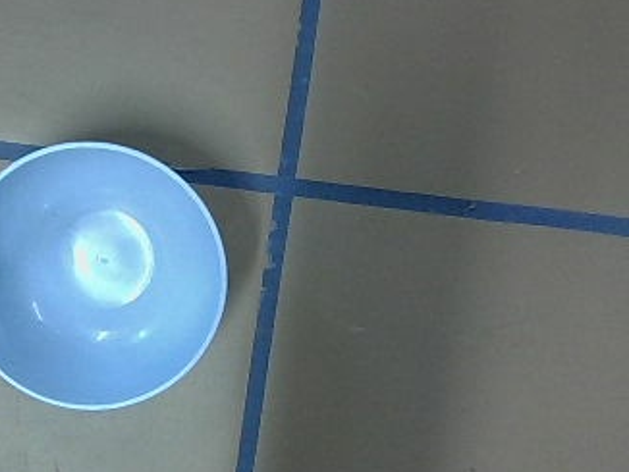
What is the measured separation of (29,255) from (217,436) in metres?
0.147

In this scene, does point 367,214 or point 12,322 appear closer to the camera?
point 12,322

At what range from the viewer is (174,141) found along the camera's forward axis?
0.478 m

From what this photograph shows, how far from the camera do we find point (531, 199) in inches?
19.58

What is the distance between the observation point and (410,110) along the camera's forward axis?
0.485 meters

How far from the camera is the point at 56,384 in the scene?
0.443 m

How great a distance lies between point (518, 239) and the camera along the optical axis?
0.500m

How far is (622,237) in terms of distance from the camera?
505mm

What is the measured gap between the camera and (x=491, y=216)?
49.7 centimetres

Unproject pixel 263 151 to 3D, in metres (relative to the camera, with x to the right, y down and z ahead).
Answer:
(-0.028, -0.046, 0.483)

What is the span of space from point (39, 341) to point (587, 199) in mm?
302

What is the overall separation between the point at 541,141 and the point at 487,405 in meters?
0.148

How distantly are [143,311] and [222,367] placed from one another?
5.7 centimetres

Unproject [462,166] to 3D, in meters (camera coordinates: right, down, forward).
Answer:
(0.078, -0.037, 0.492)

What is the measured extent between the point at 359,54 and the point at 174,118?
0.104 meters

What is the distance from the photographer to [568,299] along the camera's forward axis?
1.665 feet

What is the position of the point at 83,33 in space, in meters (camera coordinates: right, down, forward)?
(-0.122, -0.108, 0.464)

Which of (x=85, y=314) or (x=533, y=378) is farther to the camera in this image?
(x=533, y=378)

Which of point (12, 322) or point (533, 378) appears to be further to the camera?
point (533, 378)

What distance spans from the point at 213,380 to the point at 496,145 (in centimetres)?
20.1

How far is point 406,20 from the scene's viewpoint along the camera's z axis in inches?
18.78
